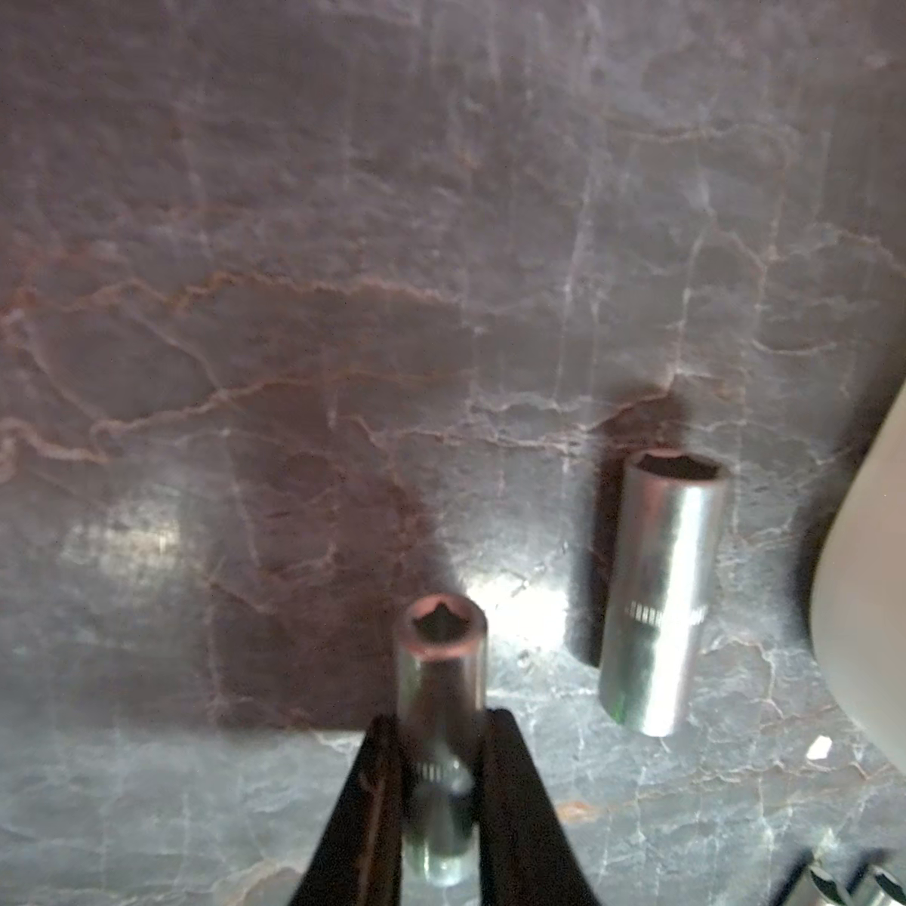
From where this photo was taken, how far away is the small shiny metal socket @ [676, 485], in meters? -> 0.081 meters.
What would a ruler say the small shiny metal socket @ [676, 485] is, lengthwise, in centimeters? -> 4.9 centimeters.
